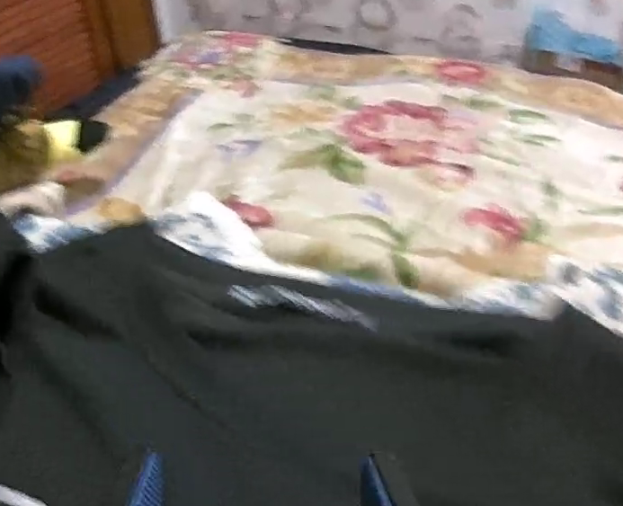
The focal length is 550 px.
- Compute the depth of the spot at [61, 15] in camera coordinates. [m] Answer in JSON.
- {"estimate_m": 1.049}
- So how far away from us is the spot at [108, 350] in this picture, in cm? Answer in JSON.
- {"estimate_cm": 21.8}
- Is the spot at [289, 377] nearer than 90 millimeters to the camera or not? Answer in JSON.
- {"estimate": false}
